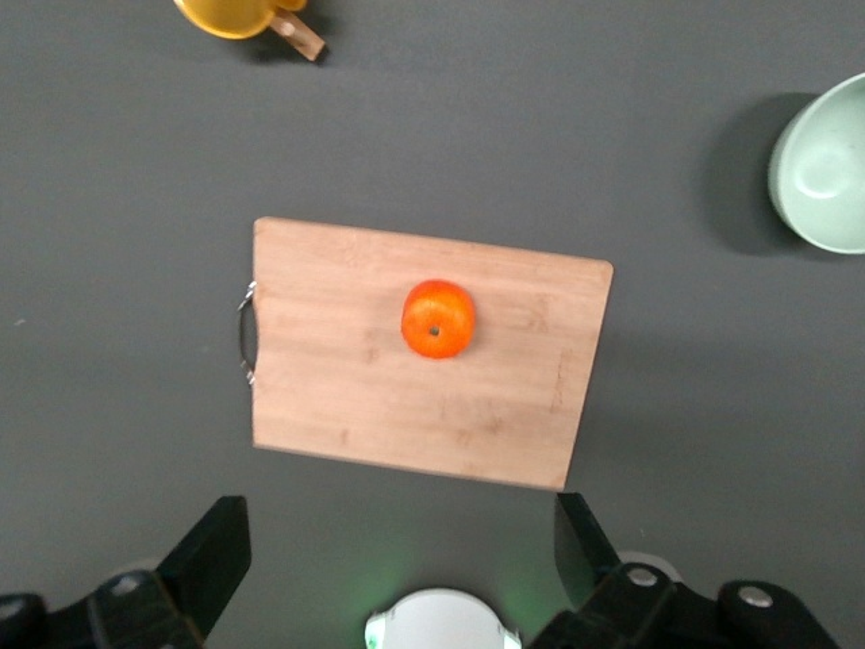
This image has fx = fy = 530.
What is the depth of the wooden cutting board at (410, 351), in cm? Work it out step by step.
Actual size ≈ 32.6 cm
Edge pixels: (258, 331), (589, 376)
Apparent size = √((589 − 258)² + (376 − 331)²) = 334 px
Distance from the camera = focal length × actual size ÷ apparent size = 530 × 32.6 ÷ 334 = 51.7 cm
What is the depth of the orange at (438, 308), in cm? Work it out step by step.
Actual size ≈ 7.0 cm
Edge pixels: (438, 280), (438, 357)
Apparent size = 357 − 280 = 77 px
Distance from the camera = focal length × actual size ÷ apparent size = 530 × 7.0 ÷ 77 = 48.2 cm
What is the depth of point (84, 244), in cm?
51.3
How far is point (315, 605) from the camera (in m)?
0.630
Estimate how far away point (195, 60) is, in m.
0.456
